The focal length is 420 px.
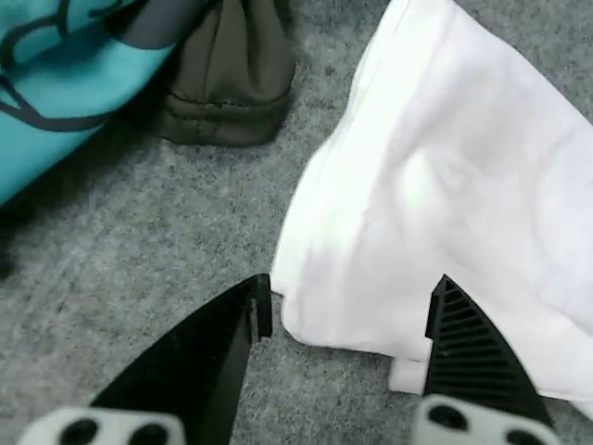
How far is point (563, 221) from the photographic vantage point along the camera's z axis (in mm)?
176

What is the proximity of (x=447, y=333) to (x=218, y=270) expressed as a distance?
0.098m

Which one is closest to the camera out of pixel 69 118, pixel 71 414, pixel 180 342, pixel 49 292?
pixel 71 414

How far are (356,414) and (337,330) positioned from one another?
48 millimetres

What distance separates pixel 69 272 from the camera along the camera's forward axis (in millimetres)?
165

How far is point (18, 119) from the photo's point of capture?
0.127 m

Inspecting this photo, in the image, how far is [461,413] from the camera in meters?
0.075

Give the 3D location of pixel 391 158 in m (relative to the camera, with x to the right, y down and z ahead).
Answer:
(0.040, -0.022, 0.158)

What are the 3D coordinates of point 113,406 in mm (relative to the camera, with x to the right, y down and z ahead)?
(-32, 35, 78)

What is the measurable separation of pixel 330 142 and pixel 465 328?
9.2 cm

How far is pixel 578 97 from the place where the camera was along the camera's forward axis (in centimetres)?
19.1

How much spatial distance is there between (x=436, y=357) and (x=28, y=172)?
0.429 feet

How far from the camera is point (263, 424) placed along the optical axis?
178 mm

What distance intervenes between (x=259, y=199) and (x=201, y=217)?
0.081 feet

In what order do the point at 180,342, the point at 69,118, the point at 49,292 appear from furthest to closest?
1. the point at 49,292
2. the point at 69,118
3. the point at 180,342

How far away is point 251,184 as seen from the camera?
173 mm

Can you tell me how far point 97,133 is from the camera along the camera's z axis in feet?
0.537

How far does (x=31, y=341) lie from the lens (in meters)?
0.165

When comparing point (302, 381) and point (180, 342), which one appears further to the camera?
point (302, 381)

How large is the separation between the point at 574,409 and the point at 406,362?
90 millimetres

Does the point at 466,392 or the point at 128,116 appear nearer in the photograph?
the point at 466,392

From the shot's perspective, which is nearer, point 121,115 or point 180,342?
point 180,342

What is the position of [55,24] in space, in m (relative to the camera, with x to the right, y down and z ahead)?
(-0.065, -0.054, 0.119)
